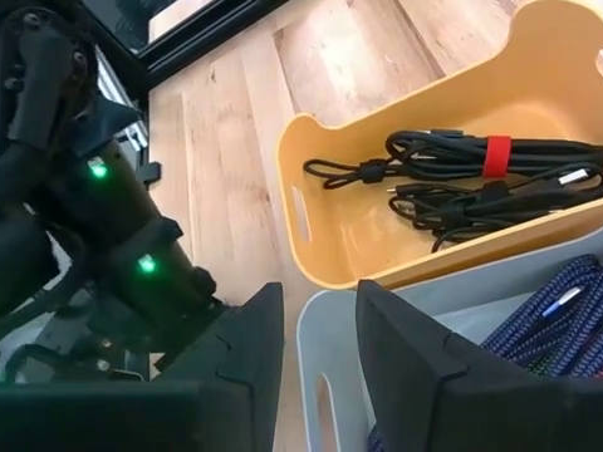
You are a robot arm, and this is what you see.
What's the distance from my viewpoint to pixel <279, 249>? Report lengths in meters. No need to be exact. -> 0.35 m
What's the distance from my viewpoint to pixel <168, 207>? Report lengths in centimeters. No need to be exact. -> 44 cm
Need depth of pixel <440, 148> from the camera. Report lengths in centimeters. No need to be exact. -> 28 cm
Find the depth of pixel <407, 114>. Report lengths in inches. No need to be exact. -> 12 in
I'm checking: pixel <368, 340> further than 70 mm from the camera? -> yes
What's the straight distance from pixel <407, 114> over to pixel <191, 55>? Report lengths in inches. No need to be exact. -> 14 in
